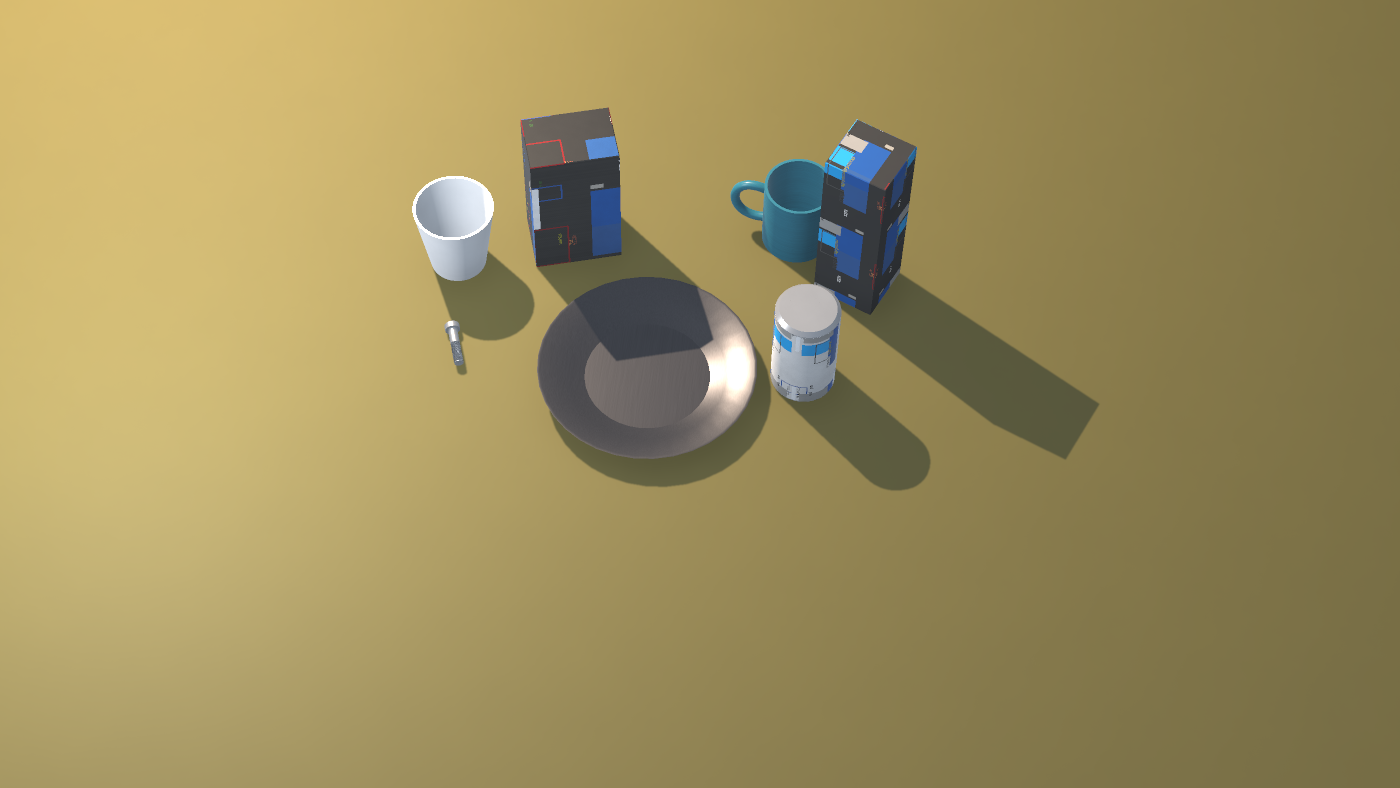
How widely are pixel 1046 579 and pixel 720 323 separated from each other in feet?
1.42

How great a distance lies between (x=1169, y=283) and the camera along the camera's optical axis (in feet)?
8.64

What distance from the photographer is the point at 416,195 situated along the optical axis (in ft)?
8.44

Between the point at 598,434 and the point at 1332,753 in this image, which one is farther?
the point at 598,434

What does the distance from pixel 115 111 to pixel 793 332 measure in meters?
0.83

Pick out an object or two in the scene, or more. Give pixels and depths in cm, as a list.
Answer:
- plate (647,367): 255.8 cm
- can (805,342): 245.0 cm

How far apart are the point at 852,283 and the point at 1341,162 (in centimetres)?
58.4

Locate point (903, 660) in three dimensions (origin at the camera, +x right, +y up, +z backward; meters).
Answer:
(0.195, -0.255, -2.380)

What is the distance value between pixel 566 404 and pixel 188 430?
383mm

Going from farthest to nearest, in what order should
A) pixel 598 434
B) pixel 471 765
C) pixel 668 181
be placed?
1. pixel 668 181
2. pixel 598 434
3. pixel 471 765

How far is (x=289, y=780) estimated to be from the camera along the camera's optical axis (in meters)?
2.30

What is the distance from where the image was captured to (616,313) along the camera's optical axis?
2589 millimetres

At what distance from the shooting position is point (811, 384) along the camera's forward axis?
2.51m

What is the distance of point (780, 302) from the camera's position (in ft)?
8.07

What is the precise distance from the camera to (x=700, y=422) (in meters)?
2.52

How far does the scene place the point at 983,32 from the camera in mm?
2826

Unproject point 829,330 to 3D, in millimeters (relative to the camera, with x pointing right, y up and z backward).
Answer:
(128, 63, -2447)
